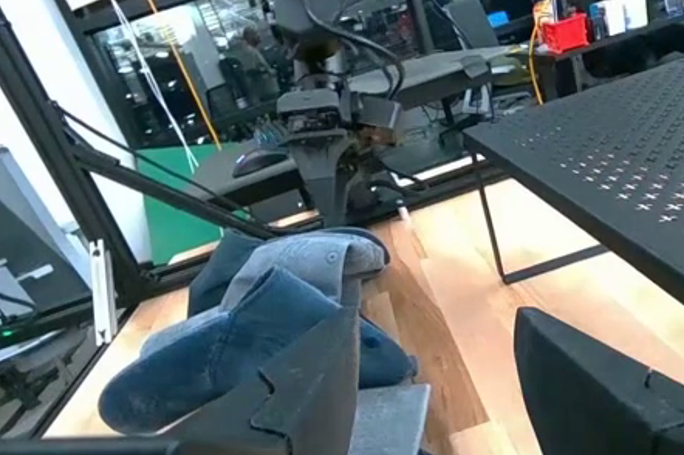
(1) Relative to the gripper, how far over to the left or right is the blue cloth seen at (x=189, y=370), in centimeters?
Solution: 14.6 to the left
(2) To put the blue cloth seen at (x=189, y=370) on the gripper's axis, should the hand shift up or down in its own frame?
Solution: down
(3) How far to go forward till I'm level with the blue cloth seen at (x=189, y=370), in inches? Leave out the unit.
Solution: 7.0
